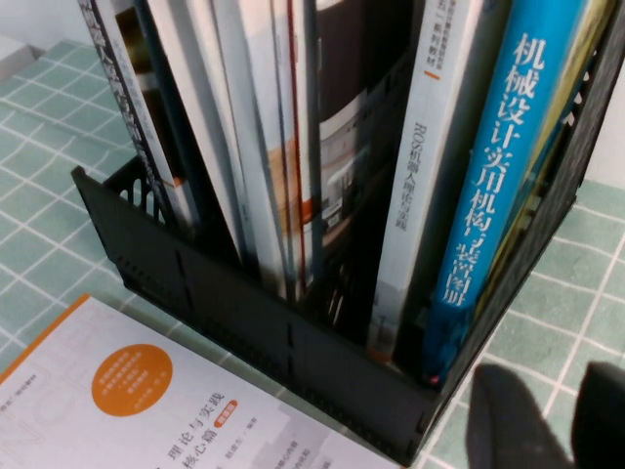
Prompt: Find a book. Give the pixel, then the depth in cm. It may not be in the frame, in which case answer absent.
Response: <492, 165>, 21.8 centimeters

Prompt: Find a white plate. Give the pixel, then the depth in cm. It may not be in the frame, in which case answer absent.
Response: absent

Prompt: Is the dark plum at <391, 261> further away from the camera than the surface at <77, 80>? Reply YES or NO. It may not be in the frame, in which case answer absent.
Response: absent

